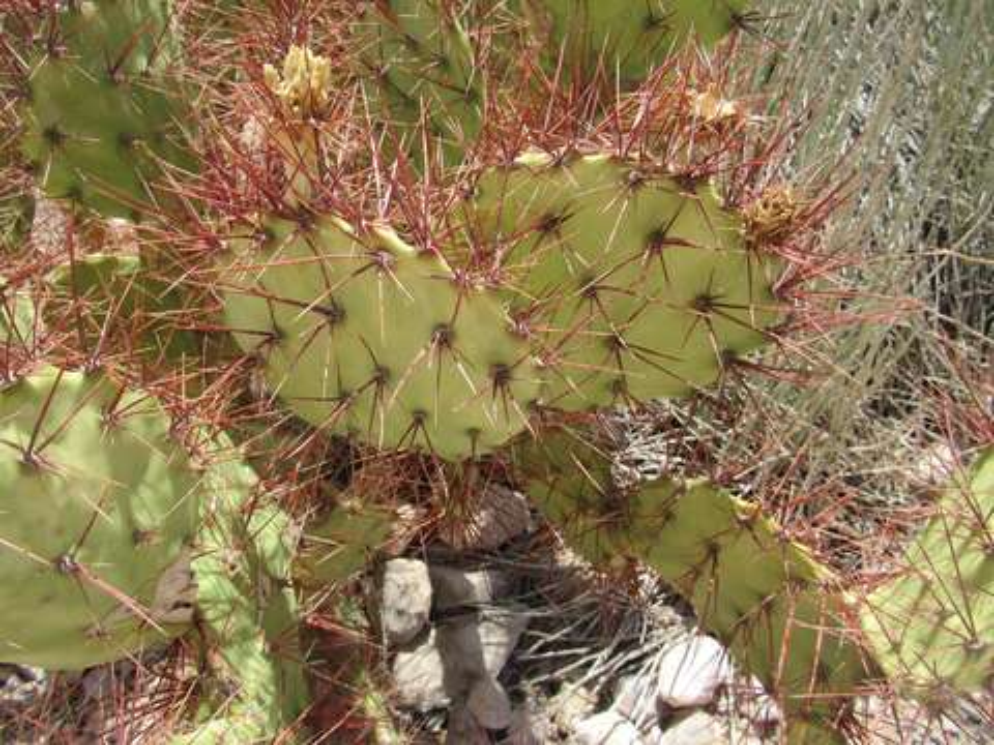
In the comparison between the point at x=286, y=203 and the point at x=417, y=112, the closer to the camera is the point at x=286, y=203.
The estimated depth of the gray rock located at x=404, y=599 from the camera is 1.142m.
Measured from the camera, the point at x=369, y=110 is 1.014m away.
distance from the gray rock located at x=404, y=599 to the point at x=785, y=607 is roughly 0.264m
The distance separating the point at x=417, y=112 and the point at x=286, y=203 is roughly 0.188m.
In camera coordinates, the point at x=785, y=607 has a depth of 0.957m.
